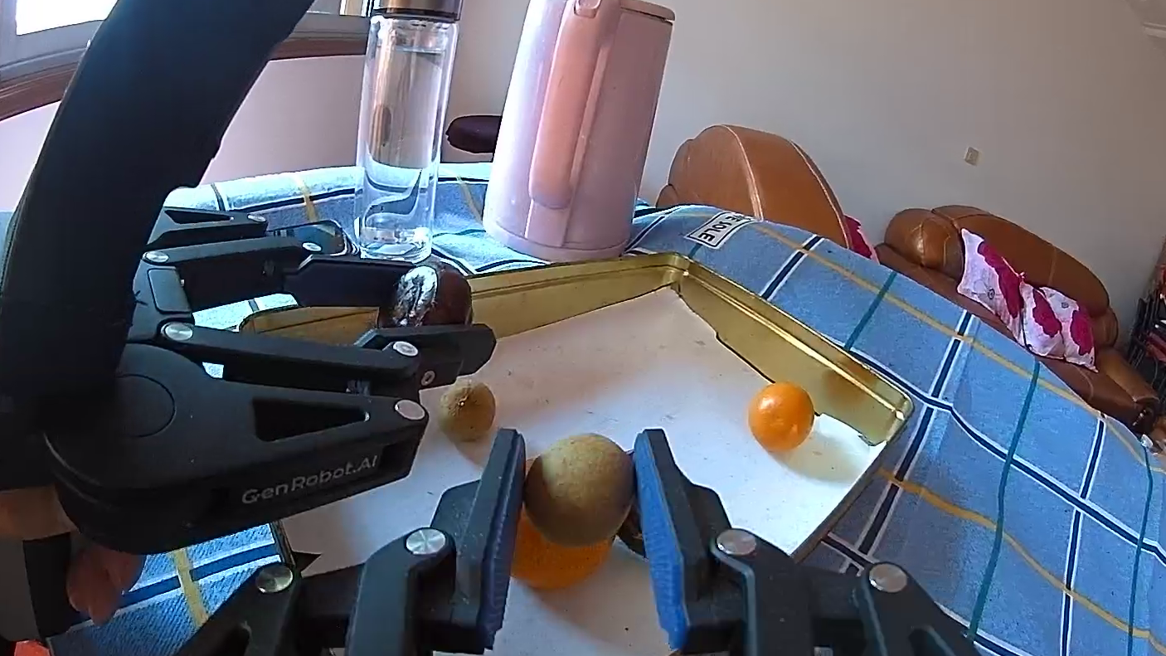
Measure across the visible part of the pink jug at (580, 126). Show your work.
True size ≈ 12.5 cm
Endpoints: (503, 109), (649, 141)
Size in pixels = √((649 − 503)² + (141 − 109)²) = 149 px
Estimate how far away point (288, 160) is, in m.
1.359
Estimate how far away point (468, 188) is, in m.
0.488
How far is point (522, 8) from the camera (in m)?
2.118
